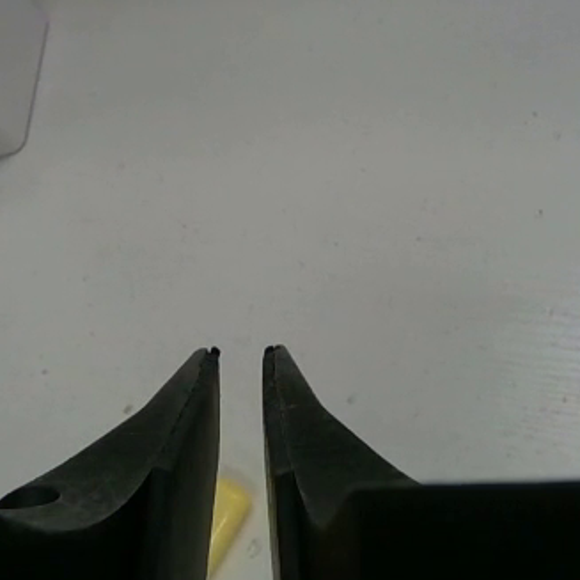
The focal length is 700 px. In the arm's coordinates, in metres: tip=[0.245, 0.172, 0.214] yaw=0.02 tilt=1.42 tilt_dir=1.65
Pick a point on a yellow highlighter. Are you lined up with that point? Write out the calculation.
Yellow highlighter: at (233, 501)
Where the gripper would land if lowered straight down: (439, 525)
Error right in the image ~ -0.091 m
Error up in the image ~ 0.016 m
Image right, in the arm's axes = (cos(yaw), sin(yaw)) = (cos(0.02), sin(0.02)) = (1.000, 0.020)
Image up, in the arm's axes = (-sin(yaw), cos(yaw)) = (-0.020, 1.000)
Move = error right * image right + error up * image up = -0.091 * (1.000, 0.020) + 0.016 * (-0.020, 1.000) = (-0.091, 0.014) m
New position = tip + move = (0.245, 0.172) + (-0.091, 0.014) = (0.154, 0.186) m
Distance to move = sqrt((-0.091)**2 + 0.014**2) = 0.092 m
Lined up (within 0.02 m)? 0.092 >= 0.02, so no
